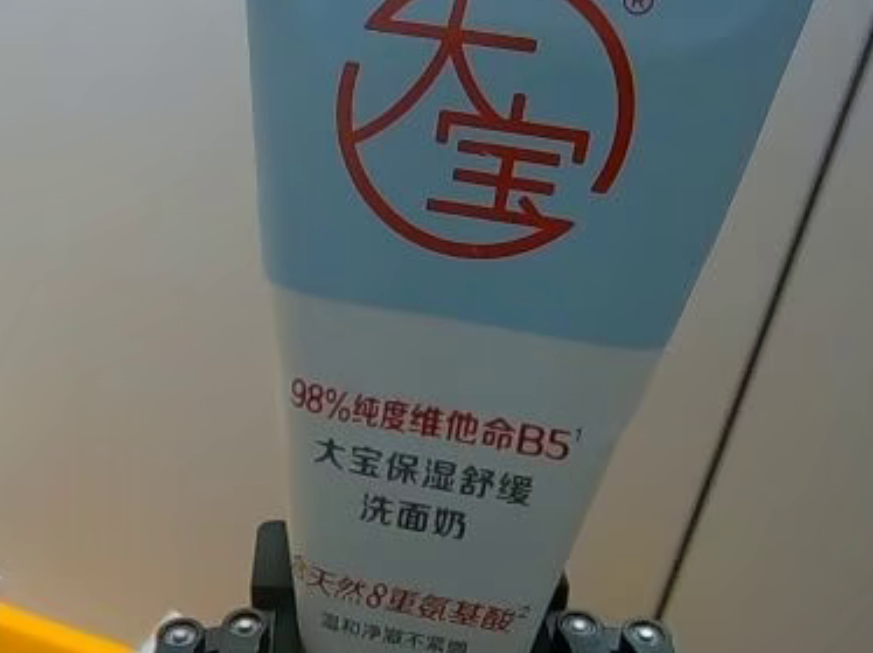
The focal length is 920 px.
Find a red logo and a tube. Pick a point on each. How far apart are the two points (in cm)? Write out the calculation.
Red logo: pixel (503, 211), depth ≈ 10.2 cm
Tube: pixel (524, 22), depth ≈ 9.1 cm
Gap in the image plane ≈ 1.7 cm
Depth gap = 10.2 - 9.1 = 1.1 cm
Total distance = √(gap in the image plane² + depth gap²) = √(1.7² + 1.1²) = 2.0 cm
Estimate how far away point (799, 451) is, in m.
0.409
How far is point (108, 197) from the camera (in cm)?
45.9
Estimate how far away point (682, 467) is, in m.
0.422
